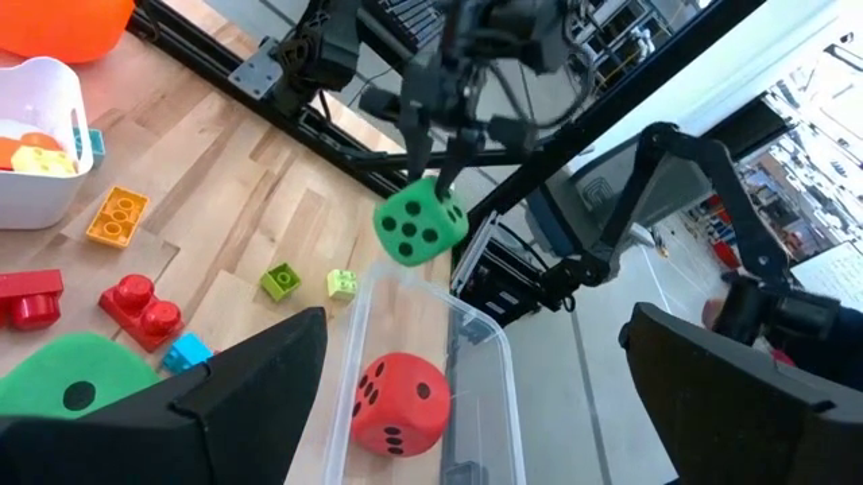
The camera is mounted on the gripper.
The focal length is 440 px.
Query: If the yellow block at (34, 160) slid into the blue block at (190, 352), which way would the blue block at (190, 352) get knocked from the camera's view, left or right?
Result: Right.
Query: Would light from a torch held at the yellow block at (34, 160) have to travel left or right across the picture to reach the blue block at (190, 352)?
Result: Right.
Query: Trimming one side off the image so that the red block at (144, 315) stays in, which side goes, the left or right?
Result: Right.
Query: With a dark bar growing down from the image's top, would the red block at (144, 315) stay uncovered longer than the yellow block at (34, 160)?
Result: Yes.
